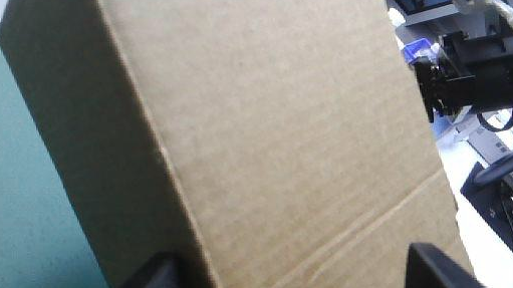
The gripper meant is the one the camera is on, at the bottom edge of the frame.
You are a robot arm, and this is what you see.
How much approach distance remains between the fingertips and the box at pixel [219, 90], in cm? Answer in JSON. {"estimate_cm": 2}
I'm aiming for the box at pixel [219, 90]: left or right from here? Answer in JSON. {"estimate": "left"}
